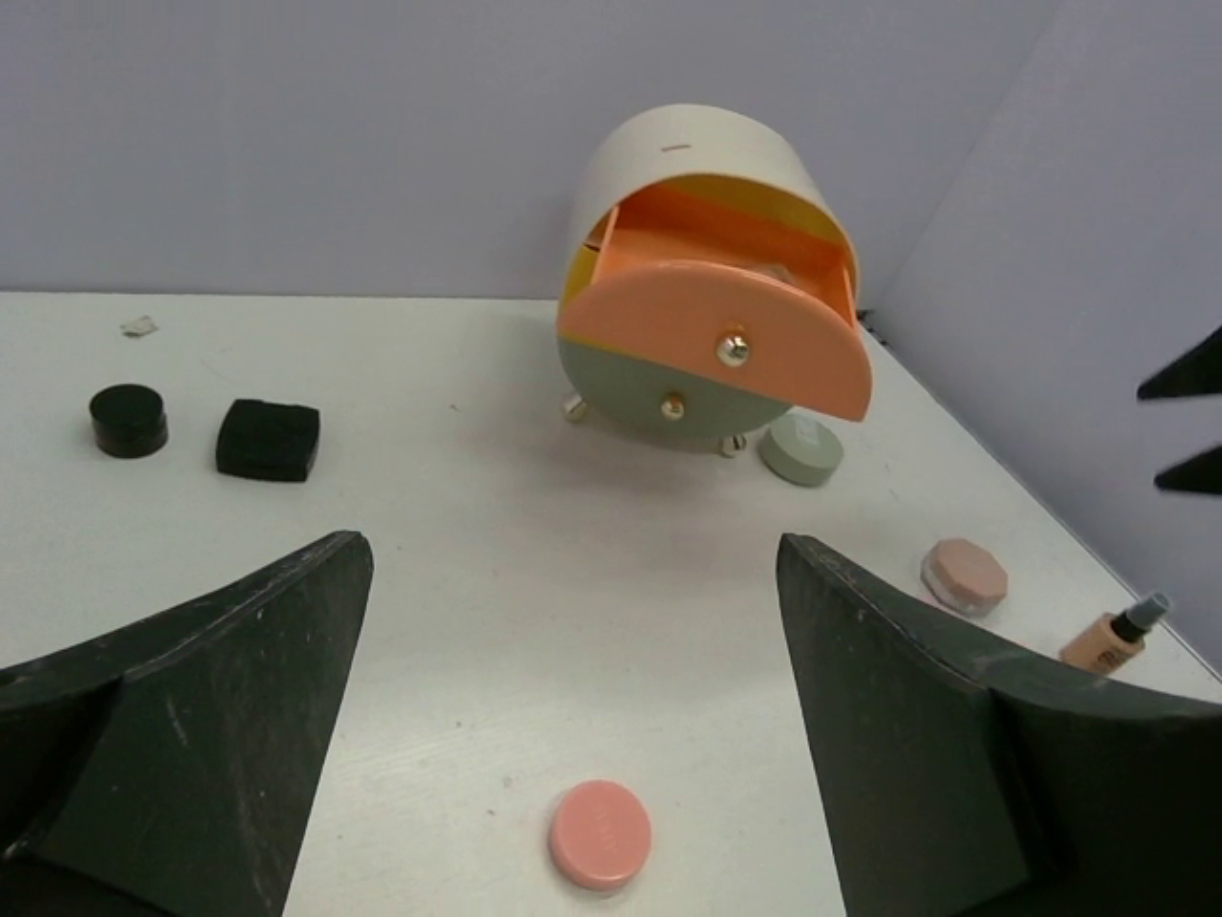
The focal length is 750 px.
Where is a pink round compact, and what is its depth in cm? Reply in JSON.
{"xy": [600, 839], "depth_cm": 40.7}
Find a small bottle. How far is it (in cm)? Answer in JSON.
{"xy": [1110, 640], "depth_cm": 58.9}
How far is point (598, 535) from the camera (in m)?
0.591
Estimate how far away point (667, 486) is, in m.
0.653
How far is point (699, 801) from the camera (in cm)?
45.4
